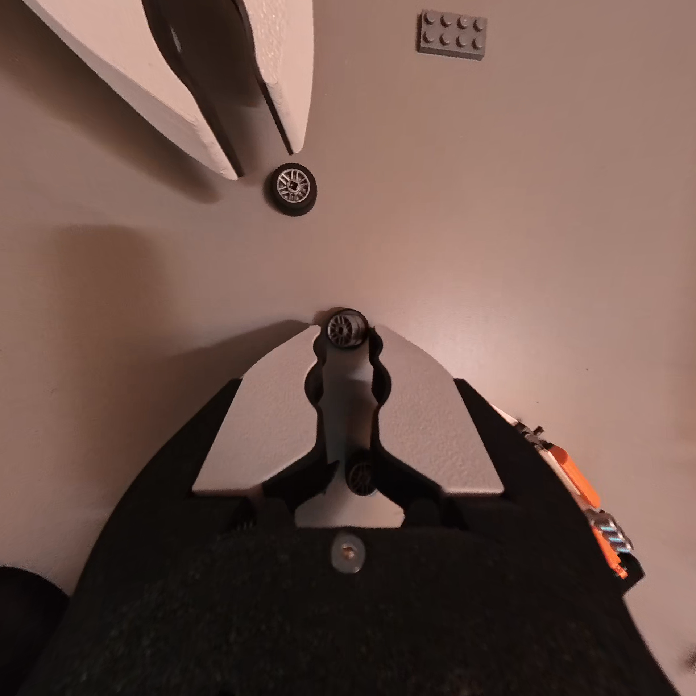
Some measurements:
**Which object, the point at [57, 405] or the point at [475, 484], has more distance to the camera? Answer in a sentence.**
The point at [57, 405] is farther.

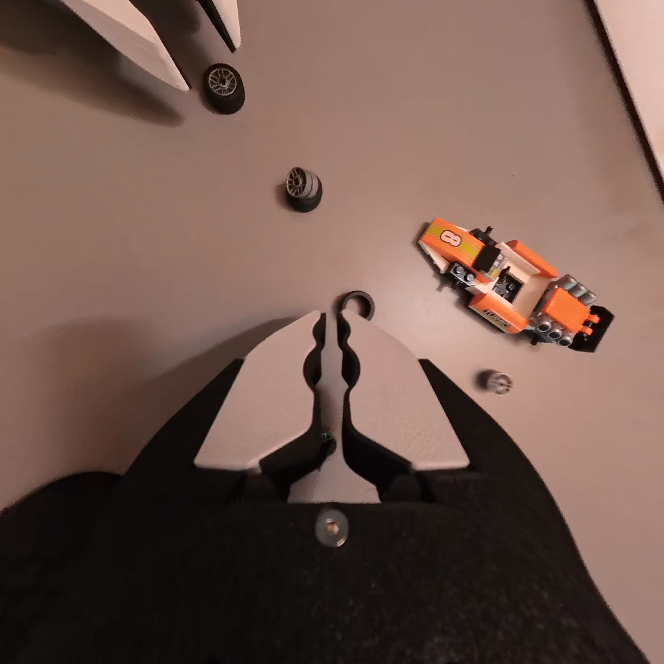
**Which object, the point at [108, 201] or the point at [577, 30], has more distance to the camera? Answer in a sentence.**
The point at [577, 30] is farther.

